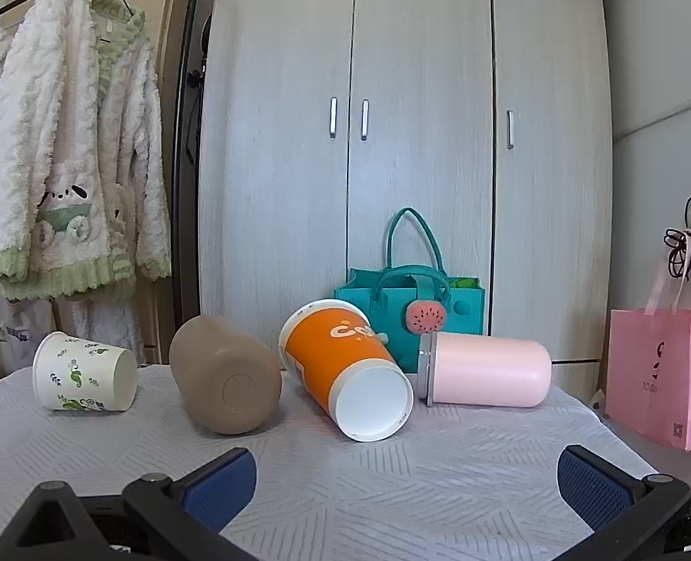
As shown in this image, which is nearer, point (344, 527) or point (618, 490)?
point (618, 490)

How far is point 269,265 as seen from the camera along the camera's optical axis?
3.517 feet

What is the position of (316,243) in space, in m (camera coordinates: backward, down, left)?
(-1.072, -0.084, 0.067)

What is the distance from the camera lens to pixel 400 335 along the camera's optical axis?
895 millimetres

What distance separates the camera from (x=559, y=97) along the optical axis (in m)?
1.060

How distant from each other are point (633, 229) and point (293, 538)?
1153 mm

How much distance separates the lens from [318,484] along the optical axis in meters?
0.255

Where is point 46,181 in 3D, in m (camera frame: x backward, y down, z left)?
(-0.695, -0.191, 0.531)

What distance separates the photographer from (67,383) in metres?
0.326

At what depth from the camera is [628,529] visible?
5.9 centimetres

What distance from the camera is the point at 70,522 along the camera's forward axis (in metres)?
0.062

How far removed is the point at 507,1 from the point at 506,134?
0.388 meters

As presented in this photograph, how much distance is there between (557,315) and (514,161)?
41.0 centimetres

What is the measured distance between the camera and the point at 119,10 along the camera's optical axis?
83.4 cm

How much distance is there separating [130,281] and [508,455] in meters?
0.872

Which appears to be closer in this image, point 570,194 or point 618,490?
point 618,490

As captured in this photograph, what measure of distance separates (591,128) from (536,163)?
0.206 metres

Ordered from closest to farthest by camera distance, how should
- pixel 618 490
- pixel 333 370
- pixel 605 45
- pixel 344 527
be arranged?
pixel 618 490 → pixel 344 527 → pixel 333 370 → pixel 605 45

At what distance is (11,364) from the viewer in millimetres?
1193

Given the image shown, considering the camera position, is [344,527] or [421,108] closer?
[344,527]

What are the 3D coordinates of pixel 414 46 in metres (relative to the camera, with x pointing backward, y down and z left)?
(-1.035, -0.576, -0.150)

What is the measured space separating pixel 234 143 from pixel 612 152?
964 mm

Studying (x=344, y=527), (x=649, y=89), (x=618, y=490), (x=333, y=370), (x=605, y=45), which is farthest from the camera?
(x=605, y=45)
